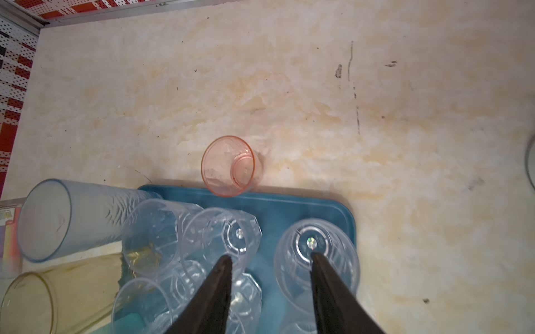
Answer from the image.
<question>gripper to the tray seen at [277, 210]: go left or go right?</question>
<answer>right</answer>
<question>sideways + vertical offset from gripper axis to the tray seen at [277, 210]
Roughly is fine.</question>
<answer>right by 1 cm / down by 10 cm</answer>
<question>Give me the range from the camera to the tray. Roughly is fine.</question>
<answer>29 cm</answer>
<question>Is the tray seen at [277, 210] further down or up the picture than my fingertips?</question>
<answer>up</answer>
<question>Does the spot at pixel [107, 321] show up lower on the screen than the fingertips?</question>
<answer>yes</answer>
